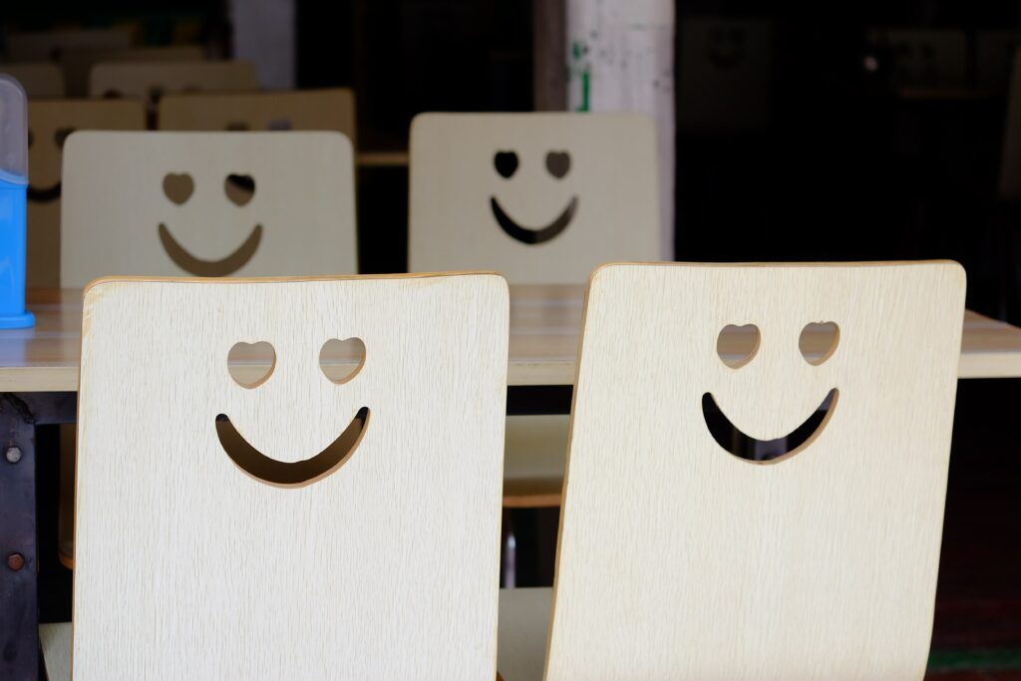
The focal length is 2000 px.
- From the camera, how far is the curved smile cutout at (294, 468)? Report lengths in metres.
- That's 1.918 m.
